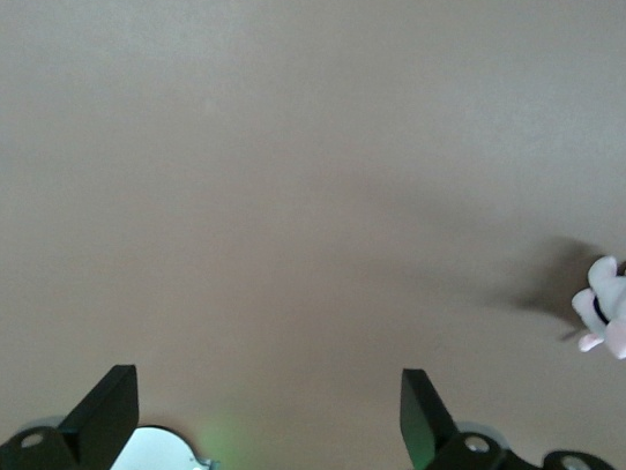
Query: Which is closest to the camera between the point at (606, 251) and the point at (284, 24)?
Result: The point at (284, 24) is nearer the lens.
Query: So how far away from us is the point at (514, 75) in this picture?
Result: Around 55.7 cm.
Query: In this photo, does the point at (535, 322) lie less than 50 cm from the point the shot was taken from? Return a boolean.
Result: false
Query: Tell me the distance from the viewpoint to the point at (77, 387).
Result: Depth: 67.2 cm.
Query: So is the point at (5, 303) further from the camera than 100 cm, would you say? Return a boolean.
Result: false
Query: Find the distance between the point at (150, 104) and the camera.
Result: Close to 55.7 cm.
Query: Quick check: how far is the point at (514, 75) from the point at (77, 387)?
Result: Straight line: 75.6 cm.
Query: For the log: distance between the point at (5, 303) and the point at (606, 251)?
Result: It comes to 85.4 cm.
